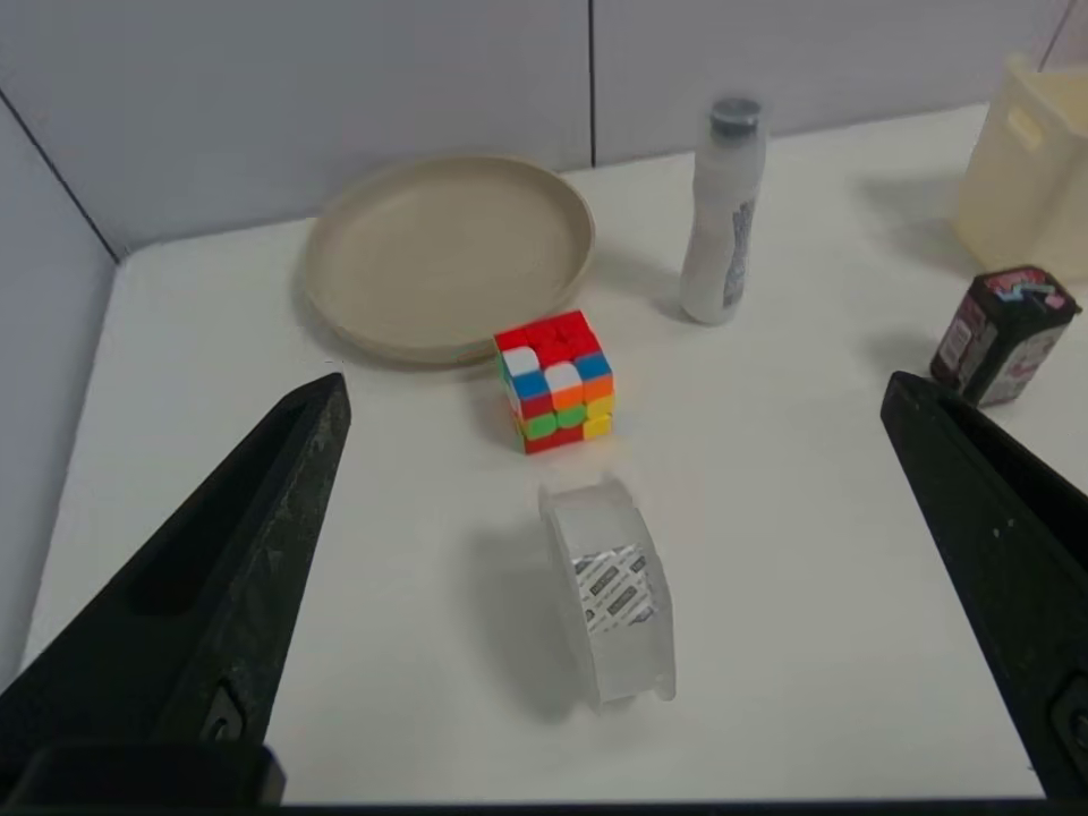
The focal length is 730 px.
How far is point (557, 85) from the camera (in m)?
0.566
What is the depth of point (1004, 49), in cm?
61.4
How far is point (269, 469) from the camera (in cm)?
9.7
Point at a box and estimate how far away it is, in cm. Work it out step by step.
Pixel: (1020, 307)
Edge pixels: (961, 304), (1041, 361)
Apparent size = √((1041 − 961)² + (361 − 304)²) = 98 px
Physical size ≈ 5.5 cm
Distance from the camera = focal length × physical size ÷ apparent size = 730 × 5.5 ÷ 98 = 41.0 cm
